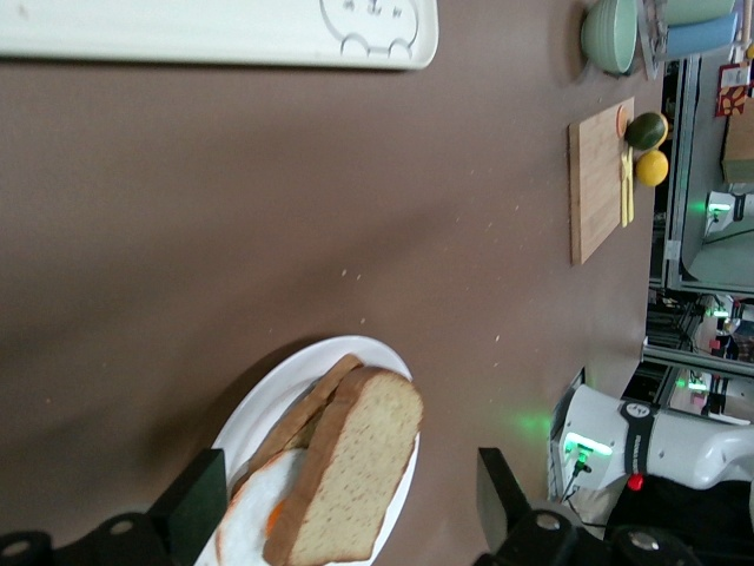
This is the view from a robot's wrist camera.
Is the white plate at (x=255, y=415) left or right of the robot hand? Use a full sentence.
To reach the white plate at (x=255, y=415), the hand has to go left.

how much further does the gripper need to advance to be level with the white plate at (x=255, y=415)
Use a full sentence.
The white plate at (x=255, y=415) lies ahead of the gripper tips, along the gripper axis, by 13.2 cm.

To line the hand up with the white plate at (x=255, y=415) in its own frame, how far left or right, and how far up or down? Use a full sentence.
The in-plane displacement from the gripper axis to the white plate at (x=255, y=415) amounts to 7.2 cm to the left and 3.3 cm down.

